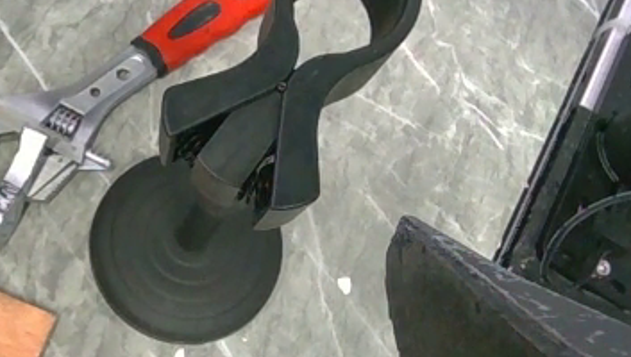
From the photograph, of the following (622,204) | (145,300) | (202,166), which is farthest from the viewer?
(622,204)

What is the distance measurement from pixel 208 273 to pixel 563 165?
25.0 cm

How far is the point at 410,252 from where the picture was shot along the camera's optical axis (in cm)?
14.0

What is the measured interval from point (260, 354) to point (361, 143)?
0.484ft

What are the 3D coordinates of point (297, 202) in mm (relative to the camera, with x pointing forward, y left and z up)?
(222, 6, -7)

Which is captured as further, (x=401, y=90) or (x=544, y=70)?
(x=544, y=70)

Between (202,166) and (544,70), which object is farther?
(544,70)

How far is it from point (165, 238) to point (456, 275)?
327 millimetres

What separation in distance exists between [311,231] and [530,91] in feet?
0.62

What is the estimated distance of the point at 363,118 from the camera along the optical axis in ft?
1.66

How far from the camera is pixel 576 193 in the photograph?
0.52 meters

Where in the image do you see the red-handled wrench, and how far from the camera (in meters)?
(106, 83), 0.448 meters

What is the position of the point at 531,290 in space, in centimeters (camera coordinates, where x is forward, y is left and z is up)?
(11.1, -2.8, -1.5)

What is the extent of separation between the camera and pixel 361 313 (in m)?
0.47

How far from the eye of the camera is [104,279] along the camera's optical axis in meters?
0.41

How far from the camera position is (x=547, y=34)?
571mm

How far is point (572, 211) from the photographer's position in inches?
20.42

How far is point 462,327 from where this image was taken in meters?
0.11
